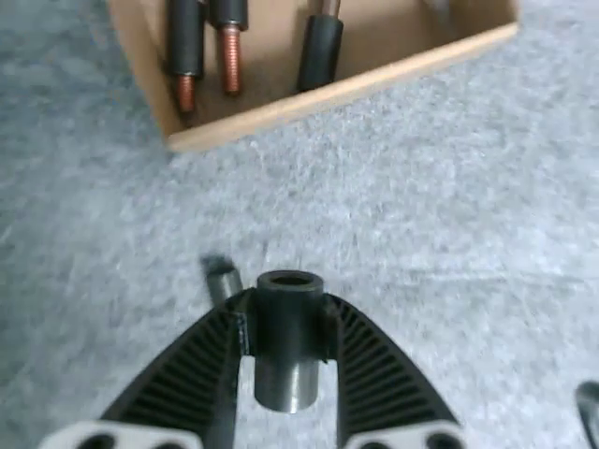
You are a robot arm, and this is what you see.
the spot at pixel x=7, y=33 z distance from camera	8.5 inches
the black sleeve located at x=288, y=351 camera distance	4.5 inches
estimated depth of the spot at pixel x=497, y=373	9.9 inches
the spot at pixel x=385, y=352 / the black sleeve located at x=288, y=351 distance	1.1 inches
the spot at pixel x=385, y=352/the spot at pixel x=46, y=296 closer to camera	The spot at pixel x=385, y=352
